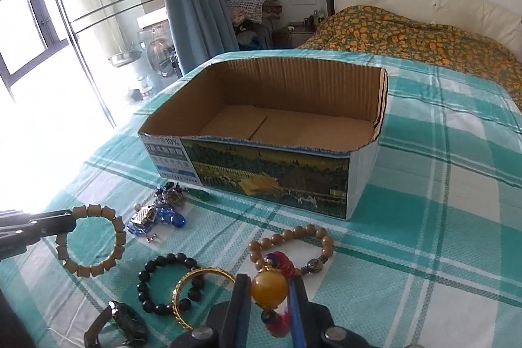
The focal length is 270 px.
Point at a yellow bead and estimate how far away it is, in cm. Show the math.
Location: (268, 285)
Edge pixels: (255, 275), (282, 301)
Apparent size = √((282 - 255)² + (301 - 275)²) = 37 px
Physical size ≈ 1.7 cm
Distance from the camera = focal length · physical size / apparent size = 270 · 1.7 / 37 = 12.4 cm
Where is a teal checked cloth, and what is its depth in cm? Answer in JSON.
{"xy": [453, 256], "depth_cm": 21.3}
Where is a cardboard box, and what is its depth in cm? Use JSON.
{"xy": [278, 129], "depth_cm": 38.9}
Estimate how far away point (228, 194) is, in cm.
32.1
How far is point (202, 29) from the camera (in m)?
1.523
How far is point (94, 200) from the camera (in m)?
0.371
